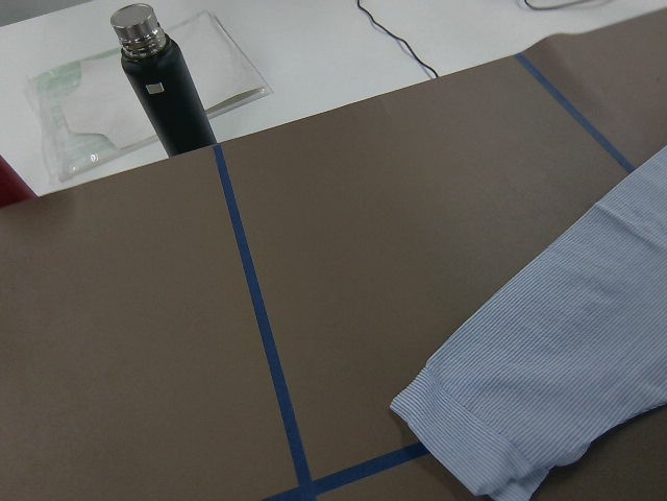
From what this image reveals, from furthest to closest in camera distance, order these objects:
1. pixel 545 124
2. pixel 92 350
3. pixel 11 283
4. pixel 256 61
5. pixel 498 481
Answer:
pixel 256 61 > pixel 545 124 > pixel 11 283 > pixel 92 350 > pixel 498 481

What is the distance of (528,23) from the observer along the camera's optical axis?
2.767 ft

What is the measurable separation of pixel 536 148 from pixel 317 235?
0.259 metres

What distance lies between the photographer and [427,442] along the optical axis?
358 millimetres

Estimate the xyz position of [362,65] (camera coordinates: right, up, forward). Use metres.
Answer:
(0.048, 0.318, 0.819)

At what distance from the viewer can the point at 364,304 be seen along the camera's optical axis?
43.8 centimetres

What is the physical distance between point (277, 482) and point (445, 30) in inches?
30.94

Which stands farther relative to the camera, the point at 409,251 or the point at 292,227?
the point at 292,227

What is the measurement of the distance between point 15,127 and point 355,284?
0.690 meters

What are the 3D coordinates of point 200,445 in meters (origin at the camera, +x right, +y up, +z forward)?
(-0.104, -0.150, 0.379)

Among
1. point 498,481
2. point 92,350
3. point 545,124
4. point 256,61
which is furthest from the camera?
point 256,61

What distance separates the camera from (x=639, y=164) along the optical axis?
0.502m

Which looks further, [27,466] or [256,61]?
[256,61]

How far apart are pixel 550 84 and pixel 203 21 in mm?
667

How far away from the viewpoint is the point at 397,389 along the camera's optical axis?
1.284 feet

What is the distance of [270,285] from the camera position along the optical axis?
18.09 inches

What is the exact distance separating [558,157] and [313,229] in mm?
274

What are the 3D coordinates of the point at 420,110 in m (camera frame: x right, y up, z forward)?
(0.104, 0.172, 0.582)

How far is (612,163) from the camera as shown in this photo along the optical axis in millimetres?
507

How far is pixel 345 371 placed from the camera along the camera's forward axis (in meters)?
0.404

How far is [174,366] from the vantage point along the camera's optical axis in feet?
1.379

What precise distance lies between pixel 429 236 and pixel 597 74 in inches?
12.76

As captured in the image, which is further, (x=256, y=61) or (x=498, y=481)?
(x=256, y=61)
